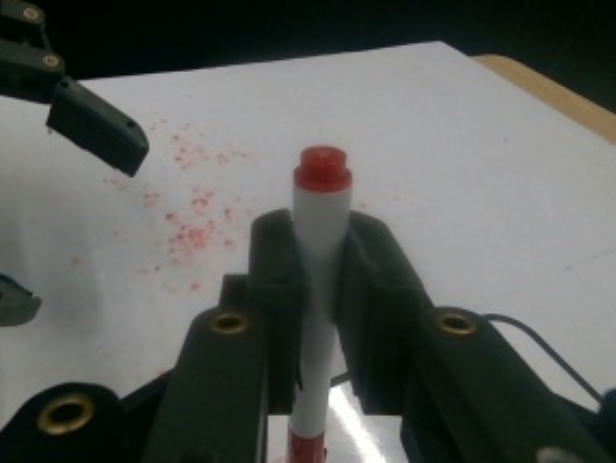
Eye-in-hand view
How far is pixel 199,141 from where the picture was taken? 0.300 metres
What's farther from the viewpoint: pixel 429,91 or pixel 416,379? Pixel 429,91
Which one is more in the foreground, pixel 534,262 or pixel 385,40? Pixel 534,262
